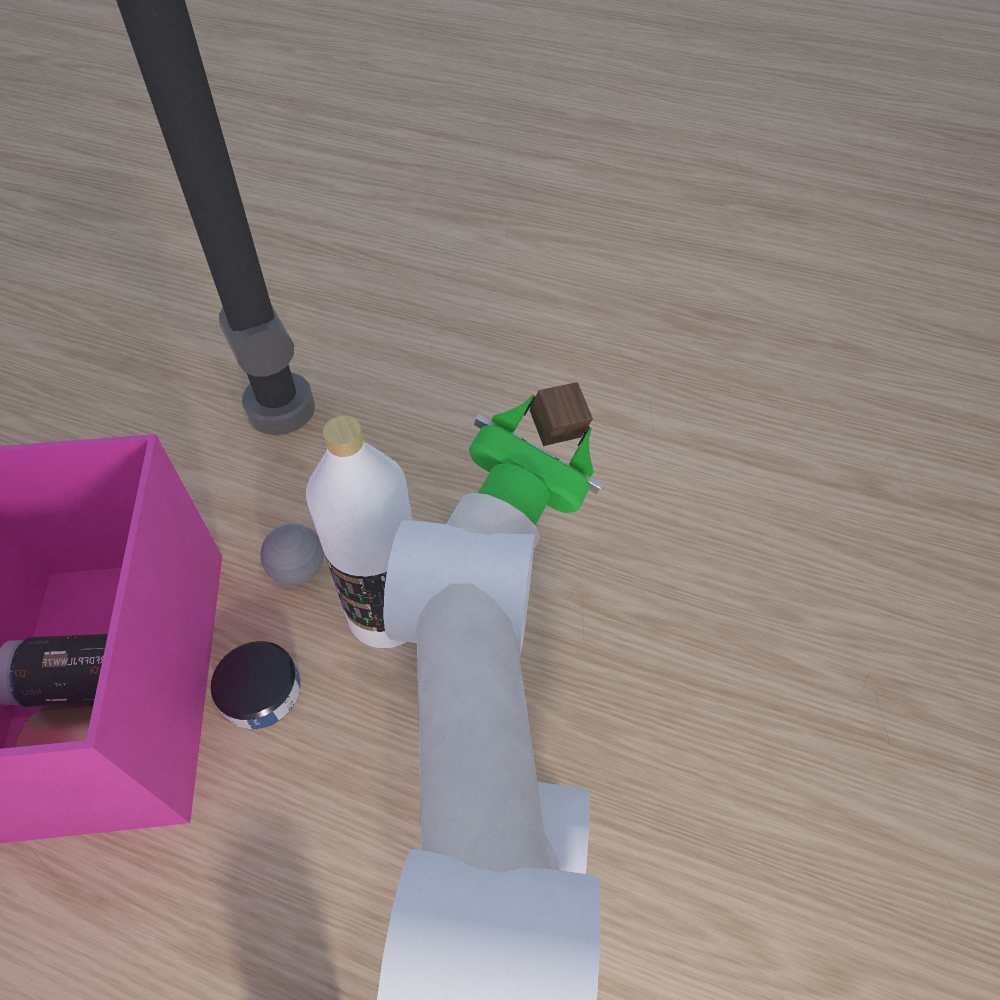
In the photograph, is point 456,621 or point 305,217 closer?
point 456,621

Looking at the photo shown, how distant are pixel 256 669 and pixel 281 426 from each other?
344 mm

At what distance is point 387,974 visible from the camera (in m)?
0.400

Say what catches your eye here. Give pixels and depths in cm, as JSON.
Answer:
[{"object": "bottle", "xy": [358, 523], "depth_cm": 66.2}, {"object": "ball", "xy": [292, 554], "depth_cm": 84.8}]

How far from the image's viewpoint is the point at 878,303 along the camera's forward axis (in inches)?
46.56

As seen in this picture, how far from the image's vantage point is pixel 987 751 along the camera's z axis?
0.788 m

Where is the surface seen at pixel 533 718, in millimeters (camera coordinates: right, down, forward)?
(34, 225, 807)

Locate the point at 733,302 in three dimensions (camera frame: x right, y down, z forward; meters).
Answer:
(0.353, -0.298, 1.184)

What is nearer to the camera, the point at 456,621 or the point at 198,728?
the point at 456,621

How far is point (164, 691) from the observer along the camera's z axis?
2.331ft

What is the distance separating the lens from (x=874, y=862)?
728mm

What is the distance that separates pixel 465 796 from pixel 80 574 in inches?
25.00

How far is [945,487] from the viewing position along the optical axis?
981 mm

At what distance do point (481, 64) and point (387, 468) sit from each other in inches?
50.52

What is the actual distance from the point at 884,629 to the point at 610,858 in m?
0.399

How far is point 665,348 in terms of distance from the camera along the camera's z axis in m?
1.125

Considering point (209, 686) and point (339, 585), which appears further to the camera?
point (209, 686)

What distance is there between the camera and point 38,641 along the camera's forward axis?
75.2 cm
